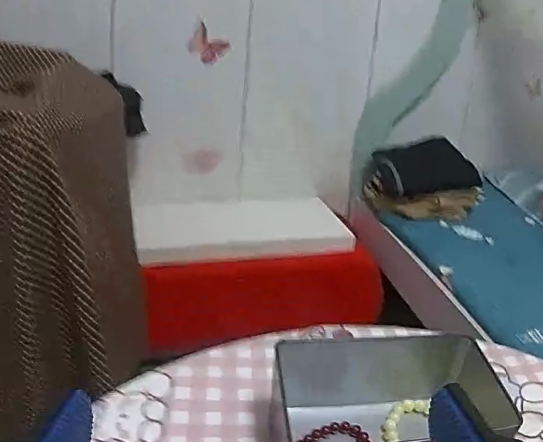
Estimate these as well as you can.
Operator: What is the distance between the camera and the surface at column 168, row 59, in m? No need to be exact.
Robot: About 1.3 m.
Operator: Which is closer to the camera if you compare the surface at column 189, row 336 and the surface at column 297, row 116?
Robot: Going with the surface at column 189, row 336.
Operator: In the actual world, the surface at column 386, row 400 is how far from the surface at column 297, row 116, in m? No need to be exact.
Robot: Just about 1.3 m.
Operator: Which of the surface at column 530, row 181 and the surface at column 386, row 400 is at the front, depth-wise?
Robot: The surface at column 386, row 400 is closer.
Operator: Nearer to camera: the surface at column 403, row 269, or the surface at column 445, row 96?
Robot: The surface at column 403, row 269, I think.
